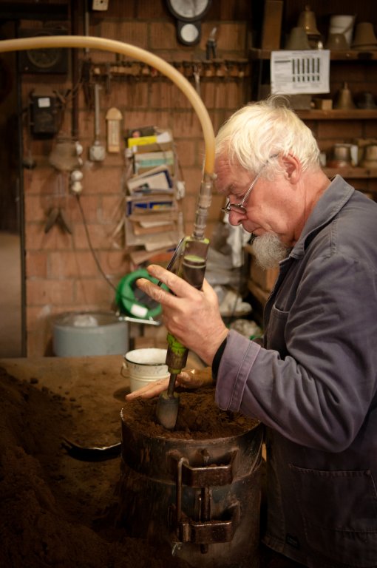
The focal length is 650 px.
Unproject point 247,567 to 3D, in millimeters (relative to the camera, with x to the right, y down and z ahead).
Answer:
(140, 676, 1542)

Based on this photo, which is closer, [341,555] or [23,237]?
[341,555]

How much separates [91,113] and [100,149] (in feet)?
0.78

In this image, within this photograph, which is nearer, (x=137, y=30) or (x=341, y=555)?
(x=341, y=555)

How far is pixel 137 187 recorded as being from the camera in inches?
169

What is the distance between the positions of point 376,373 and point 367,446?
0.22m

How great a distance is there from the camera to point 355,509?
58.7 inches

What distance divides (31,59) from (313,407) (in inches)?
134

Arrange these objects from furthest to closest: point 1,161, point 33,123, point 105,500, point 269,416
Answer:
point 1,161
point 33,123
point 105,500
point 269,416

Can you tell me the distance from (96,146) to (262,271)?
1.35 meters

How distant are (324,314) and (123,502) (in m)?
0.68

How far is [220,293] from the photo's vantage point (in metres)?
4.43

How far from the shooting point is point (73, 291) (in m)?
4.44

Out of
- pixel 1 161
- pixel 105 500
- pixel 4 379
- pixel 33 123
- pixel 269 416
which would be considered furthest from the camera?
pixel 1 161

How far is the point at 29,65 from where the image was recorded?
13.2 ft

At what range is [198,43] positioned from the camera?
13.8 feet

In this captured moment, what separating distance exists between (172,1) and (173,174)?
3.55ft

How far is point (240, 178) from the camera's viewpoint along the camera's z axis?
1.64 metres

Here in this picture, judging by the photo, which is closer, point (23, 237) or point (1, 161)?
point (23, 237)

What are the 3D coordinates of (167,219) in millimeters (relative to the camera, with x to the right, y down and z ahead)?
(-142, -435, 4348)

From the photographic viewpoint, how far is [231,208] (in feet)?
5.66

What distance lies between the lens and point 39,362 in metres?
2.74

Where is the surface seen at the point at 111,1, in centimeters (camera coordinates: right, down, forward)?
(-49, -180, 412)
